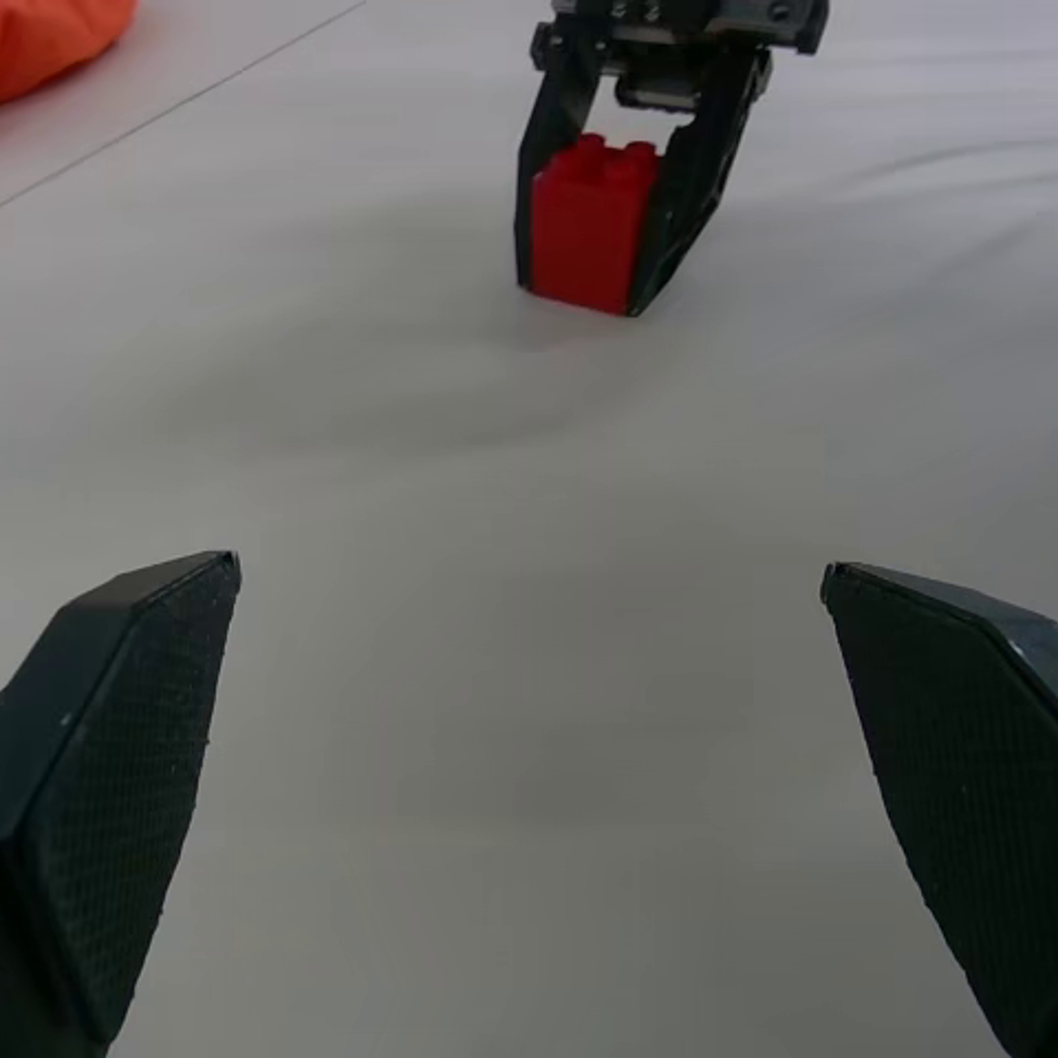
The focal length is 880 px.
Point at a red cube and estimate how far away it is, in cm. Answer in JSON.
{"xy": [594, 217], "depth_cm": 25.5}
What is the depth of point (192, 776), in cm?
8.7
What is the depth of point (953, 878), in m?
0.075
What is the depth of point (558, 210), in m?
0.258
